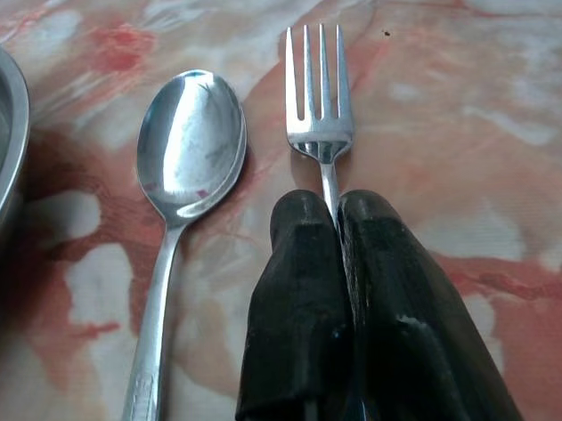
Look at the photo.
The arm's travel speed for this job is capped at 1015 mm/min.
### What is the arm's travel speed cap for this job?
The travel speed is capped at 1015 mm/min.

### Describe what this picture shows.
Two dark gripper fingers are at the handle of a fork, which lies beside a spoon on a red, pink and white marbled surface, with the edge of a metal dish at the left.

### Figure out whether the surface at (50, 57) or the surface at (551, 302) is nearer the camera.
The surface at (551, 302)

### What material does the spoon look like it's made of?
Shiny, silvery metal

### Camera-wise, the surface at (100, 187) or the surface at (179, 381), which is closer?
The surface at (179, 381)

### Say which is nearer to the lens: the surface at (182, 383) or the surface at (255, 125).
The surface at (182, 383)

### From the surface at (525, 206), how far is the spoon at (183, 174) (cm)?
Roughly 10.4 cm

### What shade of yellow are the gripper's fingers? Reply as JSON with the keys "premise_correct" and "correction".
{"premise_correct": false, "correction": "The gripper's fingers are black, not yellow."}

